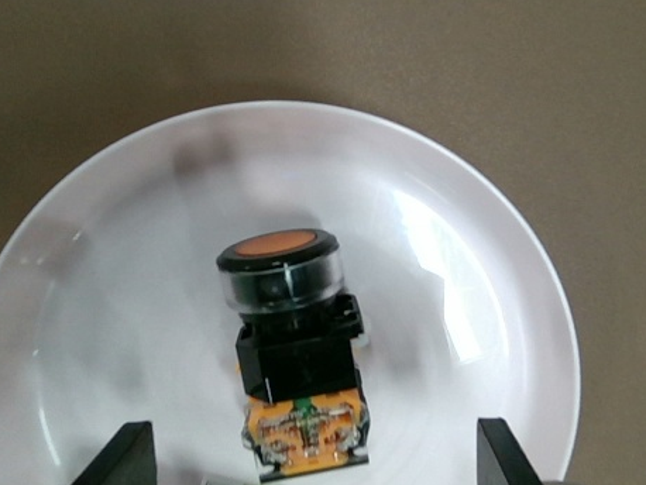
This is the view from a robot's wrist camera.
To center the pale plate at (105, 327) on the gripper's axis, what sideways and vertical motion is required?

Left: 0.064 m, then up: 0.030 m

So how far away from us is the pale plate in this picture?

0.165 m

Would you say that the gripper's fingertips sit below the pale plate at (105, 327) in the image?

Yes

